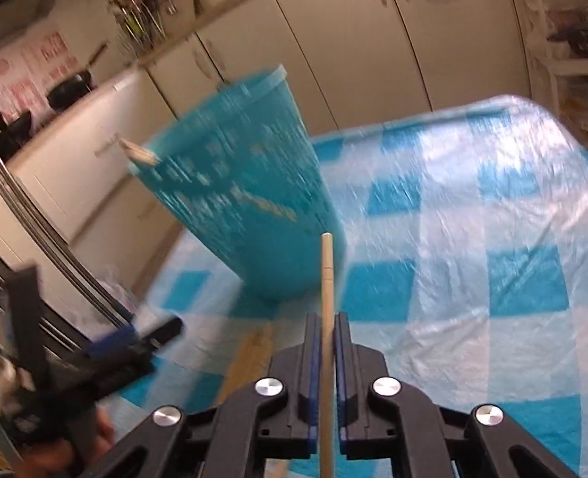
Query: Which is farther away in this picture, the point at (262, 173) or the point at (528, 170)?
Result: The point at (528, 170) is deeper.
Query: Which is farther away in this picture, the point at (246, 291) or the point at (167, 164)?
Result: The point at (246, 291) is deeper.
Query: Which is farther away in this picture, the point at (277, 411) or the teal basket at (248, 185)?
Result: The teal basket at (248, 185) is deeper.
